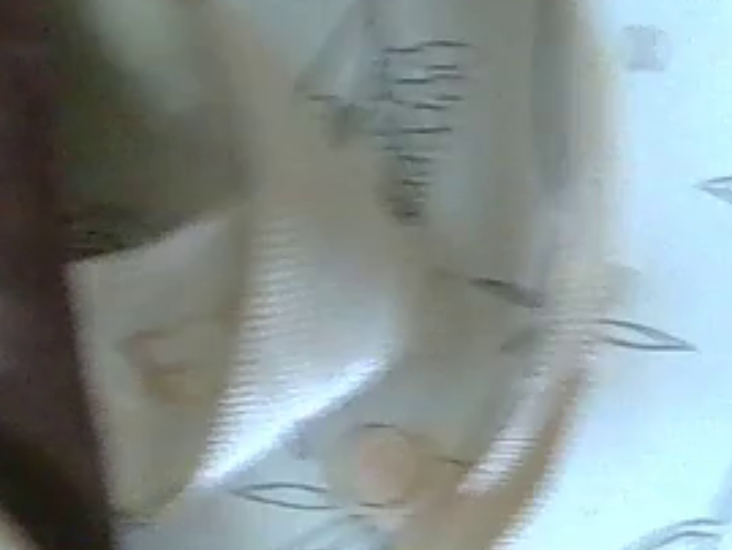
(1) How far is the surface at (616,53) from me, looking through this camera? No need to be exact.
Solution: Around 95 mm.
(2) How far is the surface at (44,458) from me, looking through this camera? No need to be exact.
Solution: Around 99 mm.
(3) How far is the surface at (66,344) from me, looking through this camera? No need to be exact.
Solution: Around 97 mm.
